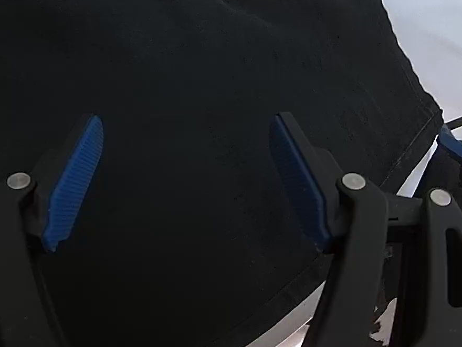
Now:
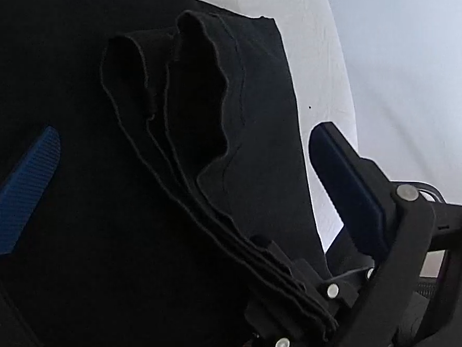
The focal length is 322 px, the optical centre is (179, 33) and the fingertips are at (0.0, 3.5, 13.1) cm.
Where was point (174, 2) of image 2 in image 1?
[200, 2]
